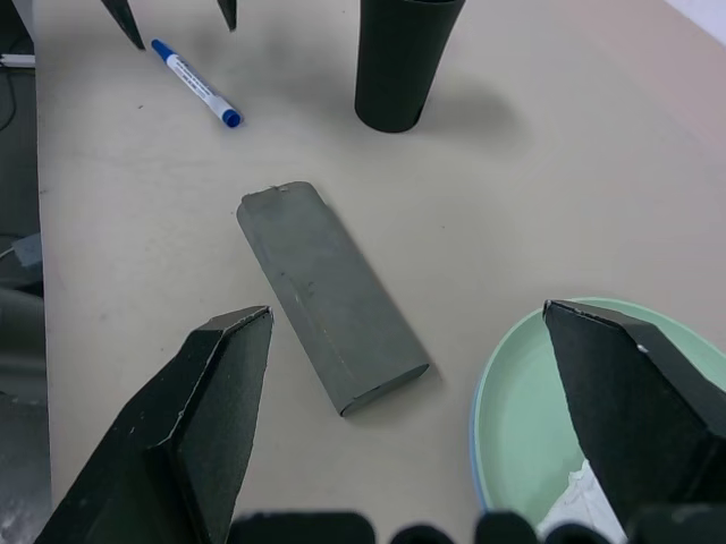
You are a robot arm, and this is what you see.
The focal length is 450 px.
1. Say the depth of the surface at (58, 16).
14.7 in
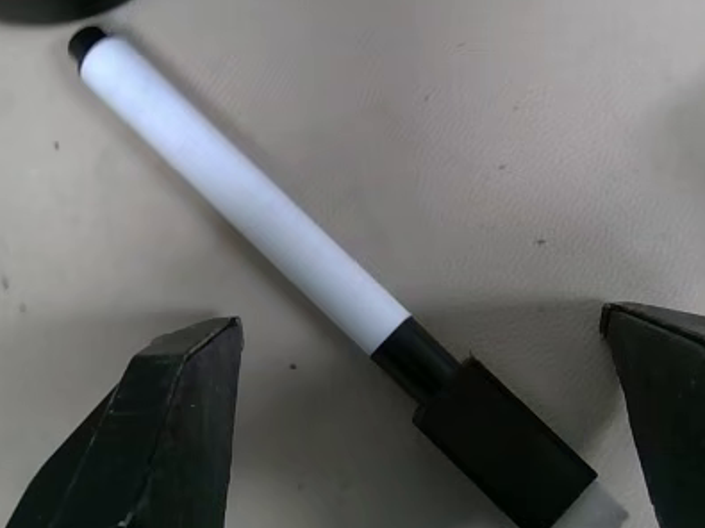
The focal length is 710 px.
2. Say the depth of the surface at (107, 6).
4.7 in
